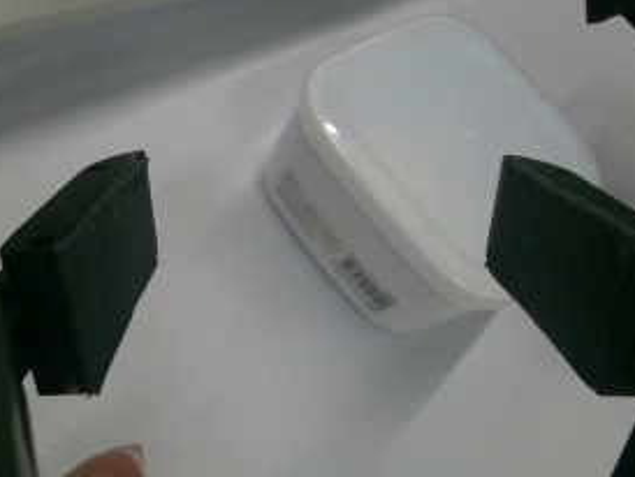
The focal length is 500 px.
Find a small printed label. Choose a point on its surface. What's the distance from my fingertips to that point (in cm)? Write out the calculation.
Where the fingertips would meet: pixel (334, 208), depth ≈ 11.2 cm
Small printed label: pixel (381, 299), depth ≈ 19.5 cm
Forward = object depth - fingertip depth = 19.5 - 11.2 = 8.3 cm
Right of the fingertips ≈ 2.6 cm
Down from the fingertips ≈ 3.7 cm
Straight-line distance = √(forward² + right² + down²) = √(8.3² + 2.6² + 3.7²) = 9.5 cm
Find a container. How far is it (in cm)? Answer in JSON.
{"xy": [418, 107], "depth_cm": 19.8}
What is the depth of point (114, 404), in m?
0.17
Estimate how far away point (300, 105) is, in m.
0.18
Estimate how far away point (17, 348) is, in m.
0.07
